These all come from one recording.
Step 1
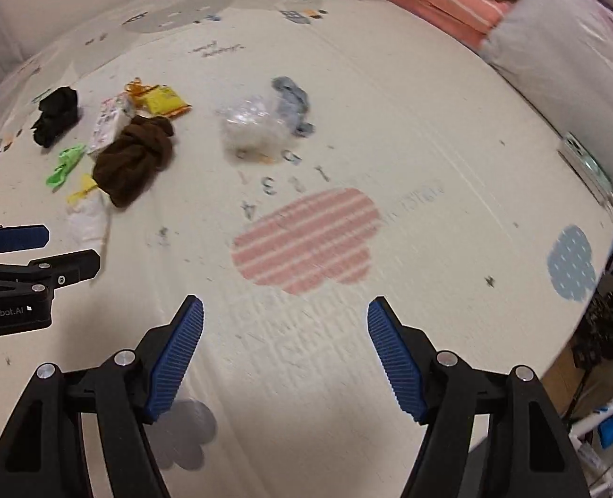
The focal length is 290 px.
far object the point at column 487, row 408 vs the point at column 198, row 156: the point at column 198, row 156
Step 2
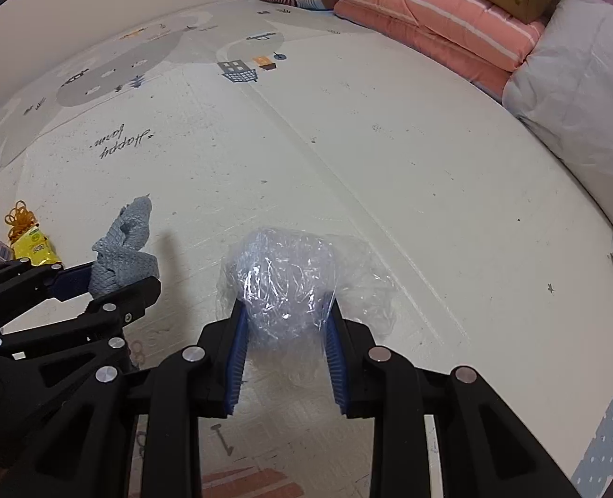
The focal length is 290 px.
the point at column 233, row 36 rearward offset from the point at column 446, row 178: 0.25 meters
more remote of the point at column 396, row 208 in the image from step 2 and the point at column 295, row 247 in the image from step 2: the point at column 396, row 208 in the image from step 2
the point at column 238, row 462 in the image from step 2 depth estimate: 0.16 meters
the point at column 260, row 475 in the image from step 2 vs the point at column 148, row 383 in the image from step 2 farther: the point at column 260, row 475 in the image from step 2
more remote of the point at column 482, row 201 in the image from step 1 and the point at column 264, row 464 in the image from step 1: the point at column 482, row 201 in the image from step 1
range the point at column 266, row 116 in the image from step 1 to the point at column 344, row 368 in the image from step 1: 0.27 meters
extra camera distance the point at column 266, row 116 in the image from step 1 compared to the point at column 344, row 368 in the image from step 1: 0.06 meters
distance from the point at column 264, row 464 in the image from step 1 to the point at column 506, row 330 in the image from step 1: 0.27 meters
